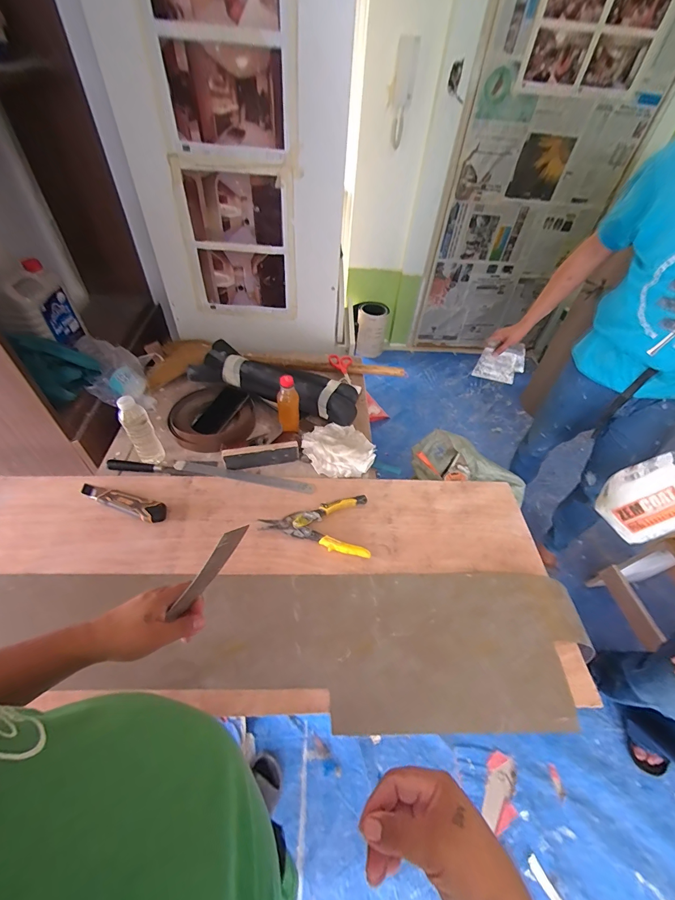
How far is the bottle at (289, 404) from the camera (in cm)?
88.7
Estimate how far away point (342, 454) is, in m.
0.903
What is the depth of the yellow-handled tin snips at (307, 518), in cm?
77.1
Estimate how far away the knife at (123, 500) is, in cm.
77.9
